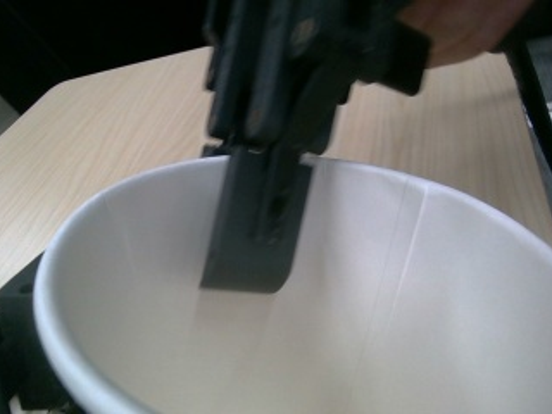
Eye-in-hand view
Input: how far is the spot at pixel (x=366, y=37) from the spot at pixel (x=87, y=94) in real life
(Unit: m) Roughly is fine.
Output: around 0.52 metres
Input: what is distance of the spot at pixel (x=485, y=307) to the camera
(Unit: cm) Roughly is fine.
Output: around 8 centimetres
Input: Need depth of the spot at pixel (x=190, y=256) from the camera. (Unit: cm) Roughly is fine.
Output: around 9 centimetres
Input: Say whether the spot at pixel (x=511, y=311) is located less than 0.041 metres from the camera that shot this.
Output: no
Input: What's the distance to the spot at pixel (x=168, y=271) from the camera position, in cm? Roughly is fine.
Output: around 9 centimetres
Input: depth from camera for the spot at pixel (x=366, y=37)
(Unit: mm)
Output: around 78 millimetres
